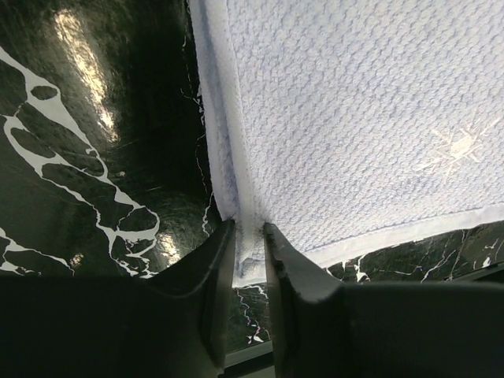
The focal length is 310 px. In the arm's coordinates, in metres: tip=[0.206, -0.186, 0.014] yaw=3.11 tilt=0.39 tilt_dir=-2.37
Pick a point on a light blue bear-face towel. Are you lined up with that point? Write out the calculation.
Light blue bear-face towel: at (354, 113)
Going straight down, the gripper lands at: (249, 231)
Error right in the image ≈ 0.044 m
Error up in the image ≈ 0.056 m
Image right, in the arm's axes = (cos(yaw), sin(yaw)) = (cos(3.11), sin(3.11)) = (-1.000, 0.032)
Image up, in the arm's axes = (-sin(yaw), cos(yaw)) = (-0.032, -1.000)
Move = error right × image right + error up × image up = 0.044 × (-1.000, 0.032) + 0.056 × (-0.032, -1.000) = (-0.046, -0.055) m
Target = tip + move = (0.206, -0.186) + (-0.046, -0.055) = (0.160, -0.241) m
Length of the move = √((-0.046)² + (-0.055)²) = 0.072 m
Lined up (within 0.02 m)? 0.072 ≥ 0.02, so no
